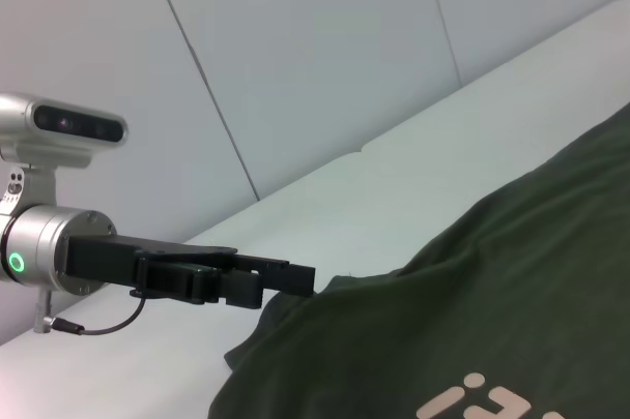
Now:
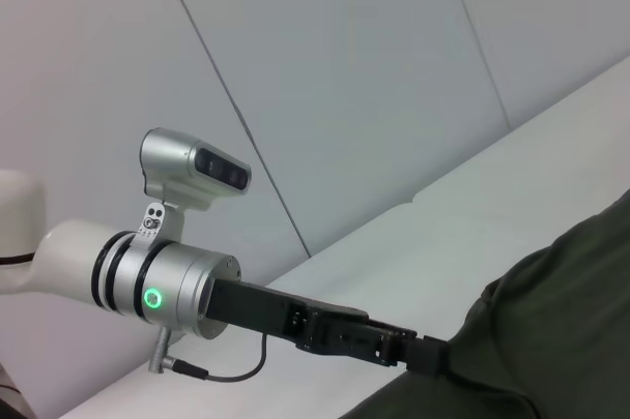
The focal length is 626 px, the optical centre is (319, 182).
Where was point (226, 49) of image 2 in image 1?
out of view
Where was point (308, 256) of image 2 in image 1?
[256, 199]
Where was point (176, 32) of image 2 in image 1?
out of view
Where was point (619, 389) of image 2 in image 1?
[532, 327]
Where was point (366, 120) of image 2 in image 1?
[321, 69]
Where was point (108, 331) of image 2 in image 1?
hidden
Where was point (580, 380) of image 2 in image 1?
[499, 318]
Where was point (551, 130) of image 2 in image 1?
[499, 88]
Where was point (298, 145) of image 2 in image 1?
[252, 90]
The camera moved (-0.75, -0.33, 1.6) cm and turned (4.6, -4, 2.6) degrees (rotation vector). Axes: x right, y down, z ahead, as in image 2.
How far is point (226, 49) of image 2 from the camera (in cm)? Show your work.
In image 1: out of view, so can't triangulate
Depth by eye ≈ 81.2 cm
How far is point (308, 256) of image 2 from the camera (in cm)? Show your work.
In image 1: (256, 199)
Lens distortion: small
With the camera's turn undone = (256, 199) rotated by (-4.6, 4, -2.6) degrees = (302, 251)
Shift in x = 302 - 308 = -6 px, too small to triangulate
Depth by eye ≈ 89.3 cm
